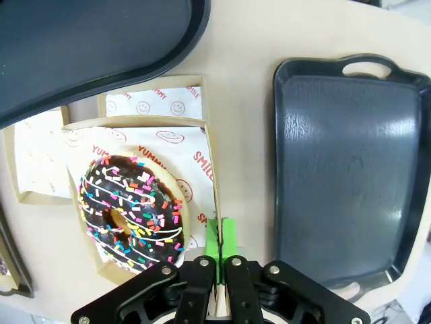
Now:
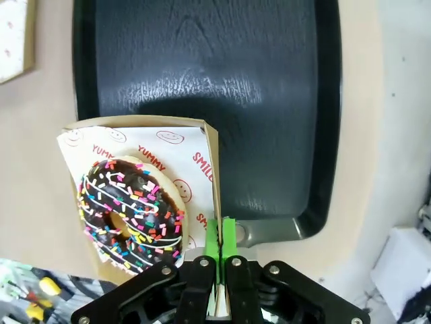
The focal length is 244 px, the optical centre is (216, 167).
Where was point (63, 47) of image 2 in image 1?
[246, 169]
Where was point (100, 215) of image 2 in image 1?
moved
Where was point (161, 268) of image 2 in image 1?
on the gripper
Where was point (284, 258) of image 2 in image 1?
[372, 295]
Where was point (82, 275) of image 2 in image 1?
out of view
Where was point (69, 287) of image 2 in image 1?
out of view
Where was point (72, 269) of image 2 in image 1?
out of view
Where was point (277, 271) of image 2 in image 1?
on the gripper
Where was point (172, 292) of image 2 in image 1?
on the gripper
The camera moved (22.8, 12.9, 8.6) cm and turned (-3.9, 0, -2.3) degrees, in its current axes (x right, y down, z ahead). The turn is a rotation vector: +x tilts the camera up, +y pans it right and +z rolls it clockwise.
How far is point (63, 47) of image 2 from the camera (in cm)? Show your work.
Match in image 1: (246, 169)
Lens distortion: too large to triangulate
Estimated depth ~ 23.4 cm
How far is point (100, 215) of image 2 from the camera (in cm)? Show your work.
Match in image 1: it moved, so can't triangulate
Estimated depth ~ 16.2 cm
